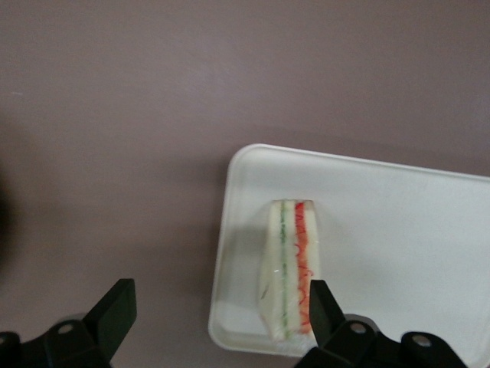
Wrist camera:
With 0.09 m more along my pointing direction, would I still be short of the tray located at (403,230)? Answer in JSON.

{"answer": true}

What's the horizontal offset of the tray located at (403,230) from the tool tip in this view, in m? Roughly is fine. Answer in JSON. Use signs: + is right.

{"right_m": 0.20}

